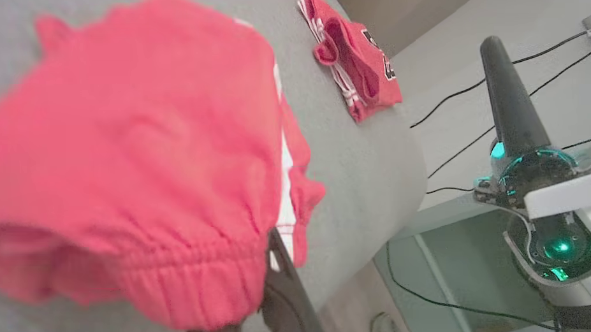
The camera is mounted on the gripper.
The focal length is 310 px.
Question: Order the spot at (x=522, y=167) and the spot at (x=289, y=70) by distance to the camera: which is closest?
Answer: The spot at (x=522, y=167).

Question: Find the distance between the spot at (x=410, y=68) and the camera.
Answer: 109.9 centimetres.

Question: What's the z-distance of the spot at (x=406, y=39) from the camera?
Answer: 101.4 centimetres.

Question: Looking at this photo, what's the depth of the spot at (x=549, y=21)?
Answer: 87.9 centimetres.

Question: What's the z-distance of the spot at (x=421, y=92) from the camera?
Answer: 108.5 centimetres.

Question: What distance separates the spot at (x=380, y=4) from the camera?
Answer: 87.0 centimetres.

